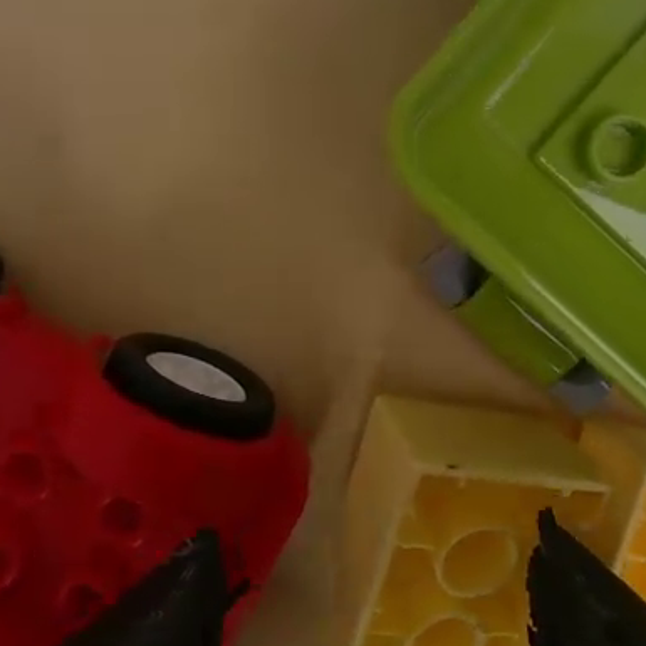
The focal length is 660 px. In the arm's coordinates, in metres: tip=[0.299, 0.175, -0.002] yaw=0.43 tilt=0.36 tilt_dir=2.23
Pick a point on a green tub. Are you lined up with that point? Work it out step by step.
Green tub: at (492, 121)
Spot straight below the gripper: (375, 566)
Gap right in the picture ≈ 0.017 m
Gap up in the picture ≈ 0.063 m
Picture right, in the arm's axes = (cos(yaw), sin(yaw)) = (cos(0.43), sin(0.43)) = (0.909, 0.417)
Picture up, in the arm's axes = (-sin(yaw), cos(yaw)) = (-0.417, 0.909)
Move = gap right × picture right + gap up × picture up = 0.017 × (0.909, 0.417) + 0.063 × (-0.417, 0.909) = (-0.011, 0.064) m
Goal = tip + move = (0.299, 0.175) + (-0.011, 0.064) = (0.288, 0.239) m
Distance to move = √((-0.011)² + 0.064²) = 0.065 m
Lined up (within 0.02 m)? 0.065 ≥ 0.02, so no
